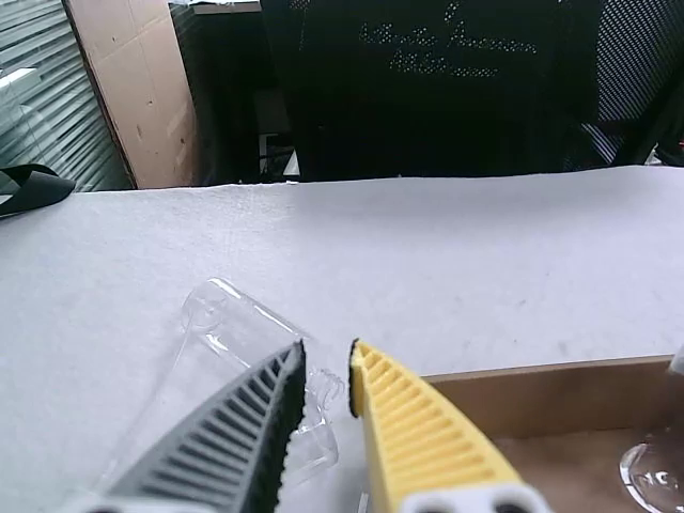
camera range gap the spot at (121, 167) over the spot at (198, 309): 545 millimetres
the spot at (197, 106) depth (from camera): 1197 millimetres
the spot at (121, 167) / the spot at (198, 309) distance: 655 millimetres
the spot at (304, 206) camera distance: 430 millimetres
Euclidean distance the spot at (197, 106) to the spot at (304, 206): 896 millimetres
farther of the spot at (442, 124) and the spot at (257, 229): the spot at (442, 124)
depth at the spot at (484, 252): 369 millimetres
